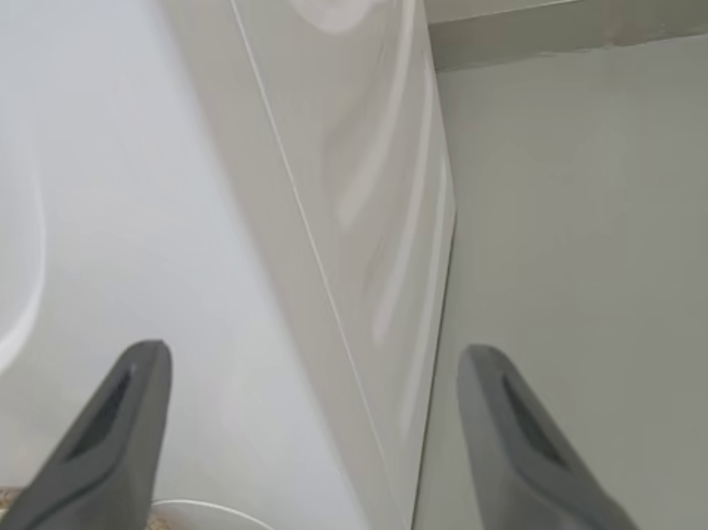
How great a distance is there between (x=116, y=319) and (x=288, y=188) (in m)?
0.096

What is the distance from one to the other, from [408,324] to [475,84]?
514 mm

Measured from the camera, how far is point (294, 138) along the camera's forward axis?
311 millimetres

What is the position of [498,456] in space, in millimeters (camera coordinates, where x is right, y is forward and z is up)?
(17, 87, -22)

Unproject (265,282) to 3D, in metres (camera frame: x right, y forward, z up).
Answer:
(-0.035, 0.284, -0.008)

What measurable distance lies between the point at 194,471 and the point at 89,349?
104mm

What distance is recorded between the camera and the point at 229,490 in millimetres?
404

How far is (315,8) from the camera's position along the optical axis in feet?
1.116

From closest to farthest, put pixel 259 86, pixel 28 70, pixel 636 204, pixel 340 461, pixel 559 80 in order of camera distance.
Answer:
pixel 28 70 → pixel 259 86 → pixel 340 461 → pixel 636 204 → pixel 559 80

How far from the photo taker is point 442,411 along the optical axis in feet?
1.895

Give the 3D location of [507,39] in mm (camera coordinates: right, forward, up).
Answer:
(190, 923, 280)

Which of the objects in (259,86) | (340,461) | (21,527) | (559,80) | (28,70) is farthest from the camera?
(559,80)

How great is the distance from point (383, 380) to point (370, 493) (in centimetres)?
6.7

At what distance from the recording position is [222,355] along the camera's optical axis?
0.318 meters

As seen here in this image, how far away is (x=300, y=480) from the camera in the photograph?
0.379 m

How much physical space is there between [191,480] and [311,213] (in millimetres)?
178

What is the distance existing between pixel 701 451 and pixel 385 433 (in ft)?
0.745

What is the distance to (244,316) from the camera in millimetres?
297

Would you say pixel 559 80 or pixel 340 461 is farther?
pixel 559 80

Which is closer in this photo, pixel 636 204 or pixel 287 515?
pixel 287 515

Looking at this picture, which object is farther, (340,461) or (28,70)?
(340,461)

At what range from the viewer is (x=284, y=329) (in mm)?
301

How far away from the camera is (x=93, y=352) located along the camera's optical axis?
33.5 centimetres
